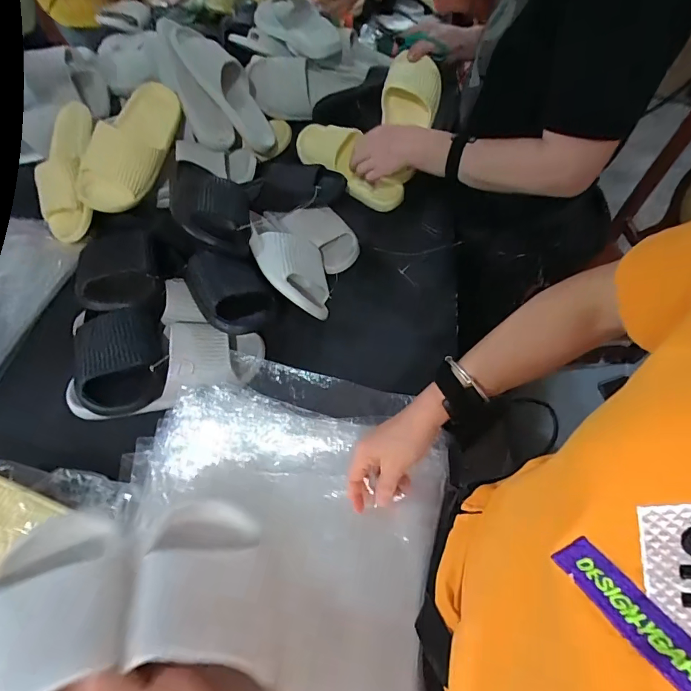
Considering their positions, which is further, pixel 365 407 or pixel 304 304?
pixel 304 304

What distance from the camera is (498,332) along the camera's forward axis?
1.309 feet

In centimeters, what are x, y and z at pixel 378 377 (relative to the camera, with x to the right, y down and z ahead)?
(5.0, 4.9, 65.0)

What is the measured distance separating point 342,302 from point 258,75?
0.62 metres

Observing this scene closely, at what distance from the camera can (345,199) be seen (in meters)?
0.81

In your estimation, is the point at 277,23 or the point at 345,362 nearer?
the point at 345,362

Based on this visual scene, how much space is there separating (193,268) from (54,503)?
1.114ft

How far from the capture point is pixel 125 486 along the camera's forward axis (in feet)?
1.51

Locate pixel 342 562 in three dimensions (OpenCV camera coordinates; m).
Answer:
(-0.003, 0.222, 0.436)

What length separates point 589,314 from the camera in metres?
0.35

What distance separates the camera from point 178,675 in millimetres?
276

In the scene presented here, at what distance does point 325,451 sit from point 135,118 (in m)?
0.70

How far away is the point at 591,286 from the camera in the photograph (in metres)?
0.35

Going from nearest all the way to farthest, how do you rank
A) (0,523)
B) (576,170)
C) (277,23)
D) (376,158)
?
1. (0,523)
2. (576,170)
3. (376,158)
4. (277,23)

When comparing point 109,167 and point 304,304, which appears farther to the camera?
point 109,167

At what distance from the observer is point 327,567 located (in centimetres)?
43.1

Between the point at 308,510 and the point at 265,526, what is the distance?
4.8 centimetres

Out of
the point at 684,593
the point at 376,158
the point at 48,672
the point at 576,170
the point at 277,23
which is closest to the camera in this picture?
the point at 684,593

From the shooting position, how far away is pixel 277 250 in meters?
0.64

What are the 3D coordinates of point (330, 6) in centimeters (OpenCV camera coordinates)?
(-3.8, -87.9, 110.6)

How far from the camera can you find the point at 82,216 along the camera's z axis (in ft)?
2.52

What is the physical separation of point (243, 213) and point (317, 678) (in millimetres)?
605

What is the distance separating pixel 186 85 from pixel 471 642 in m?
0.98
